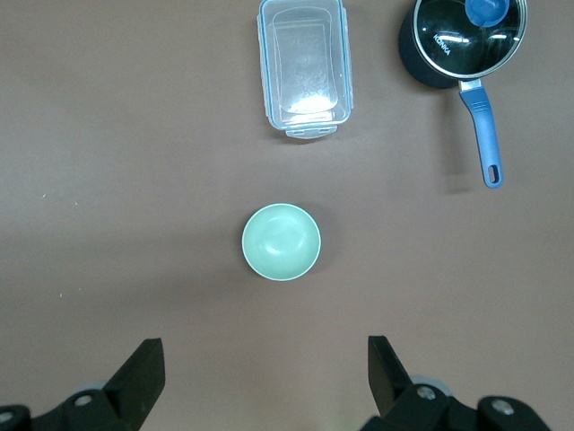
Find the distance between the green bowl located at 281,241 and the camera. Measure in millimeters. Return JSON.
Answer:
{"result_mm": 632}
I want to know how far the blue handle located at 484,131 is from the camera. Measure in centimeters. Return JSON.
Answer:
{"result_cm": 53.2}
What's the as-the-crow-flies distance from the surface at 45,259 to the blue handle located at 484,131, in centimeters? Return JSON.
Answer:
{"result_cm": 79.5}
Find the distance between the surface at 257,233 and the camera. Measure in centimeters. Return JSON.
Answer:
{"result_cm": 62.3}
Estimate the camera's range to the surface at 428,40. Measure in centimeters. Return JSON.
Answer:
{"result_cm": 52.5}
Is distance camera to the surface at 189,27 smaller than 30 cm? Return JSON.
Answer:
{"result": false}
